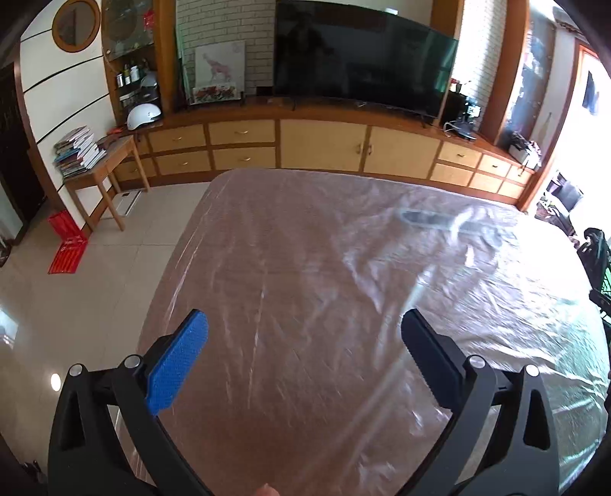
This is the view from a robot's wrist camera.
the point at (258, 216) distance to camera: 8.6in
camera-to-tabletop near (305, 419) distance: 4.4in
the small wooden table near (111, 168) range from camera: 39.8in
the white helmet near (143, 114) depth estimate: 44.4in
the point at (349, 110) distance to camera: 53.5in
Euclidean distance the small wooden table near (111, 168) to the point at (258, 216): 57.2in
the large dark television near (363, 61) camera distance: 43.2in
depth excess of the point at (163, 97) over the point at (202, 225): 39.6in
